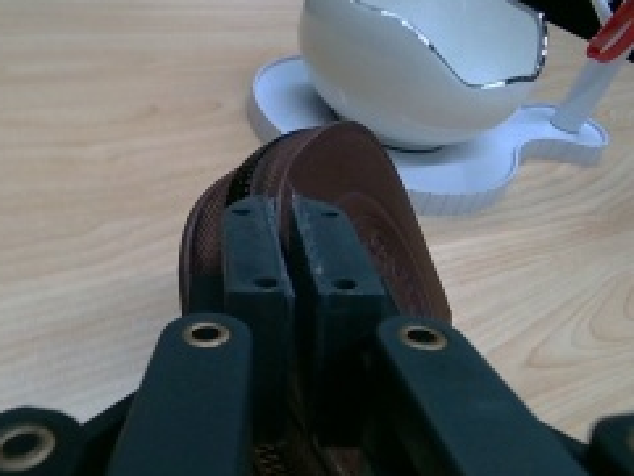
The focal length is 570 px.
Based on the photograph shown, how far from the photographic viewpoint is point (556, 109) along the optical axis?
1.403 ft

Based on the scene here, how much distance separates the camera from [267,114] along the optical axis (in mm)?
327

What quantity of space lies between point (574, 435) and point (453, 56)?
0.716 feet

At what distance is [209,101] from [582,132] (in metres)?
0.262

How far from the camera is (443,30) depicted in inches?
13.94

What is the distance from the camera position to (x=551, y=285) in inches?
11.85

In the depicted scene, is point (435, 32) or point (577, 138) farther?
point (577, 138)

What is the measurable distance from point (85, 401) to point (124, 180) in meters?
0.123

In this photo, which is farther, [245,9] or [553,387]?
[245,9]

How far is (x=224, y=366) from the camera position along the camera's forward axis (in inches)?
2.58

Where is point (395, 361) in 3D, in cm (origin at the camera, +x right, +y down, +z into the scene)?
(0.9, 1.4, 7.0)

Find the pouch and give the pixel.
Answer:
[364,180]

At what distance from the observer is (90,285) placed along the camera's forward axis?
0.705 feet

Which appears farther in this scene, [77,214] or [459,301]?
[459,301]

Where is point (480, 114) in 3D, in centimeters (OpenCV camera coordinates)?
(8.2, -6.4, 30.8)

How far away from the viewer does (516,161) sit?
0.363 meters

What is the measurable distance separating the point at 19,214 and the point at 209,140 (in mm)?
118

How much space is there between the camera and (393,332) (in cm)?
7.6
